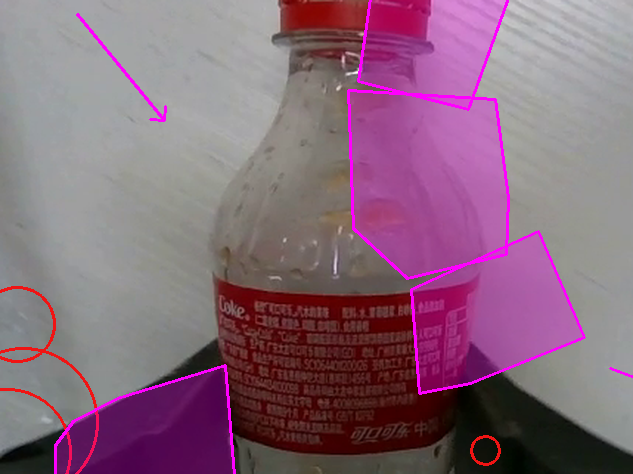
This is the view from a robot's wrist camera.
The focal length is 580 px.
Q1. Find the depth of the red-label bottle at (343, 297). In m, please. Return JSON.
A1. {"estimate_m": 0.104}

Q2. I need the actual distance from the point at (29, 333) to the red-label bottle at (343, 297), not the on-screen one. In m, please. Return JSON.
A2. {"estimate_m": 0.120}

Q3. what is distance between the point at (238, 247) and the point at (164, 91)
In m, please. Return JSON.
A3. {"estimate_m": 0.067}

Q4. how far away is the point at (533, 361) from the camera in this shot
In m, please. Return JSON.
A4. {"estimate_m": 0.157}

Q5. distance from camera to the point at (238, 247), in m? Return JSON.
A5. {"estimate_m": 0.113}

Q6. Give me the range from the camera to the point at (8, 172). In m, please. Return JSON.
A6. {"estimate_m": 0.172}

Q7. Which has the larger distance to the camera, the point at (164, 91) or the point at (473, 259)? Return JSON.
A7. {"estimate": "point at (164, 91)"}

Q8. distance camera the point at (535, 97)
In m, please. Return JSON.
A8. {"estimate_m": 0.145}

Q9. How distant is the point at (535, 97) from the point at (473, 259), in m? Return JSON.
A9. {"estimate_m": 0.052}

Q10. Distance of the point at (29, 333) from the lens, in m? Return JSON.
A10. {"estimate_m": 0.180}

